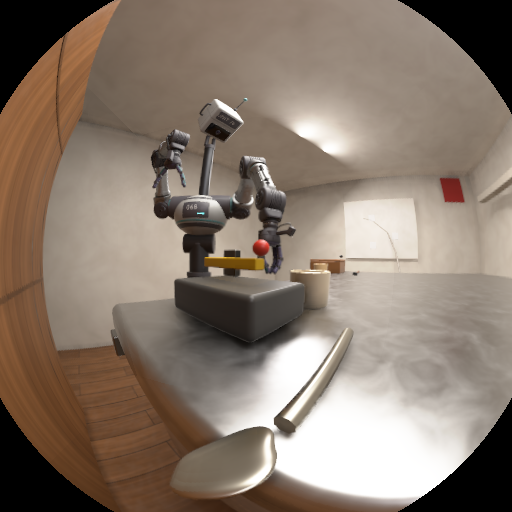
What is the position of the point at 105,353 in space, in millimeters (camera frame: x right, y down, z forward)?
(-1434, 929, 1057)

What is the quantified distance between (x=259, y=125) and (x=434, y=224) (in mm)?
2878

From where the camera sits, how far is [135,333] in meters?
0.177

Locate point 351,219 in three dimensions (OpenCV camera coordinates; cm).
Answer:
(157.9, -60.3, 258.2)

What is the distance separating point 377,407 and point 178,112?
2.070 m

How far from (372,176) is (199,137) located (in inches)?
106.28

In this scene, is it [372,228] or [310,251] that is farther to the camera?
[310,251]

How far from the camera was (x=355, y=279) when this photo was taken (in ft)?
2.693

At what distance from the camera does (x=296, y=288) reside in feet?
0.898

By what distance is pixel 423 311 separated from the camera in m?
0.227

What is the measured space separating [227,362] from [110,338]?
6.496ft

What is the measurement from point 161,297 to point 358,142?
2.950 metres

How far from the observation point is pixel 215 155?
6.966ft

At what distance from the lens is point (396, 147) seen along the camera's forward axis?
1.403 m

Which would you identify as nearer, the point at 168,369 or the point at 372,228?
the point at 168,369

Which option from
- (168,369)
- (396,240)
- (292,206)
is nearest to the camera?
(168,369)

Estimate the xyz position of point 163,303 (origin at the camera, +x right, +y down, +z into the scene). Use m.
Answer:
(-0.199, 0.102, 0.335)

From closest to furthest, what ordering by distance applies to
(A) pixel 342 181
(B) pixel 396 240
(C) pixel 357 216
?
(B) pixel 396 240 < (C) pixel 357 216 < (A) pixel 342 181

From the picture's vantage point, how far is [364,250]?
244.6 cm

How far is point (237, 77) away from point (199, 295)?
158.5 cm

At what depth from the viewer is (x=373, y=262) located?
94.13 inches

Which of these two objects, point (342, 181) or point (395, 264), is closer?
point (395, 264)

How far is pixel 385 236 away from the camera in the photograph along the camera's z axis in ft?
7.288
